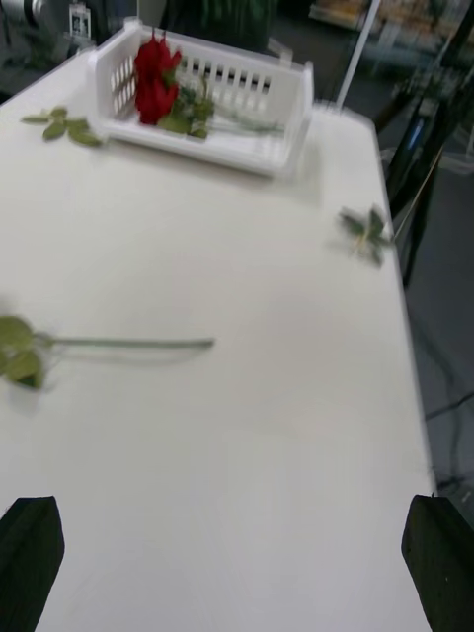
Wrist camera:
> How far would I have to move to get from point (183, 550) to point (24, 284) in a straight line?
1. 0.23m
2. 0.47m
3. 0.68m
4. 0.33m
4
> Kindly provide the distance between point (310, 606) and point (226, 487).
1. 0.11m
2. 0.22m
1
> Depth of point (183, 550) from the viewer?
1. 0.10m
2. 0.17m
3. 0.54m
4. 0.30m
4
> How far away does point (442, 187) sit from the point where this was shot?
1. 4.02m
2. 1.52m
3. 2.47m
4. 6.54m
3
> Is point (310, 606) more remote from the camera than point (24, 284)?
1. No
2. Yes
1
